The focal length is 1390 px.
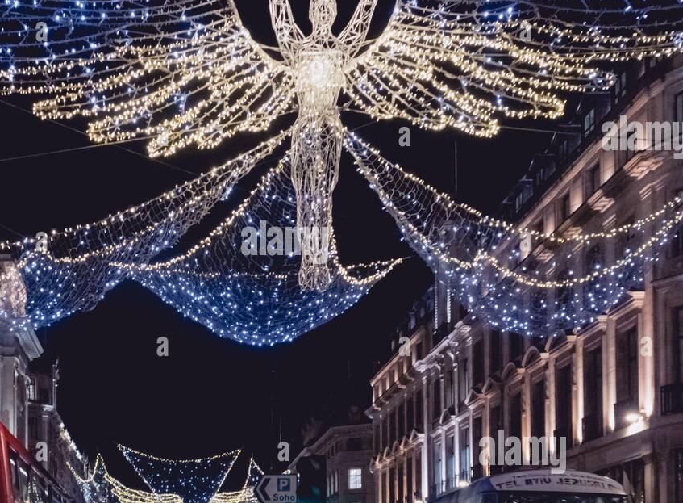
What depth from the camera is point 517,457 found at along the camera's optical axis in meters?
56.9

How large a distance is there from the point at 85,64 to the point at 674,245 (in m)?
29.4

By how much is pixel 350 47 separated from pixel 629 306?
2953 centimetres

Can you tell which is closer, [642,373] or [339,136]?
[339,136]

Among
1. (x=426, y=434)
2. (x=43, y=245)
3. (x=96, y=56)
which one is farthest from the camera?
(x=426, y=434)

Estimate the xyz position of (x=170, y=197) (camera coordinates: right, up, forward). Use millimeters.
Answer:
(-2586, 818, 20980)

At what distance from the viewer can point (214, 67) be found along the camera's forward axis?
18.4 meters

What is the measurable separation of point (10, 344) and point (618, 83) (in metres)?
41.7

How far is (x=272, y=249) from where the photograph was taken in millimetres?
24087

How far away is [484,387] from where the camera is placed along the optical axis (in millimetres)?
63924

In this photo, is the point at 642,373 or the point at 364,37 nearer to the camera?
the point at 364,37

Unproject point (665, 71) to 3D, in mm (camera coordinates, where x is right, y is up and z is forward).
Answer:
(9798, 5436, 42651)

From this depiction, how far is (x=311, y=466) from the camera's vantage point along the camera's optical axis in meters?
21.3

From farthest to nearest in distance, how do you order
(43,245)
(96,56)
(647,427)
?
(647,427) > (43,245) > (96,56)

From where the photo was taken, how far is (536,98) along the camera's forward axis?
18809 millimetres

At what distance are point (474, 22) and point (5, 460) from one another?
9.04 meters

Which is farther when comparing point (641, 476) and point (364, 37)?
point (641, 476)

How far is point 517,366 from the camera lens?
192ft

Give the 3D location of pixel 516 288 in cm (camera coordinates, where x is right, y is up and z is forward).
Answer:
(702, -149, 5616)

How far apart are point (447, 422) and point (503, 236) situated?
15838 mm

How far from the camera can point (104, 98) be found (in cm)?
1865

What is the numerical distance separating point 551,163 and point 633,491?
54.8 feet

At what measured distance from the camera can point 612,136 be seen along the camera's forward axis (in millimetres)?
46240
